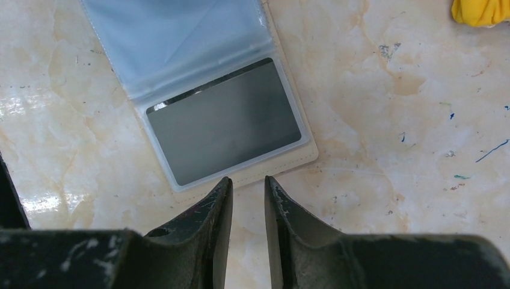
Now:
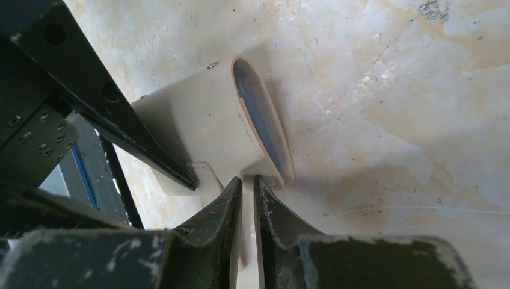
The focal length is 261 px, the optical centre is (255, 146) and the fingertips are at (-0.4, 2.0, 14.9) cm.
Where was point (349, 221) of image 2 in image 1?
[299, 178]
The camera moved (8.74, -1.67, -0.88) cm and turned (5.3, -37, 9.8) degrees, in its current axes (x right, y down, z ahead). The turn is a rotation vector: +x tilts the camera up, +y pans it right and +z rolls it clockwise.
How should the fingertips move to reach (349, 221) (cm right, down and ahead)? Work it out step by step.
In image 1: (299, 178)
Lens distortion: small
Without the rotation = (299, 178) rotated by (-5.3, 37, -9.8) degrees = (545, 193)
Parallax in x = 545 - 349 = 196 px
Pixels from centre = 545 - 255 = 290 px
Depth = (focal length · move right - pixels from centre · move ahead) / parallax = (261 · 8.74 - 290 · (-0.88)) / 196 = (2281.14 - (-255.2)) / 196 = 2536.34 / 196 = 12.9 cm
Right of the camera = (x - centre x) · depth / focal length = (349 - 255) · 12.9 / 261 = 4.6 cm
Down from the camera = (y - centre y) · depth / focal length = (221 - 146) · 12.9 / 261 = 3.7 cm
Offset = (right, down, depth) - fingertips = (4.6, 3.7, 12.9) - (-0.4, 2.0, 14.9) = (5.0, 1.7, -2.0) cm
Would closing now pinch that exact spot? no
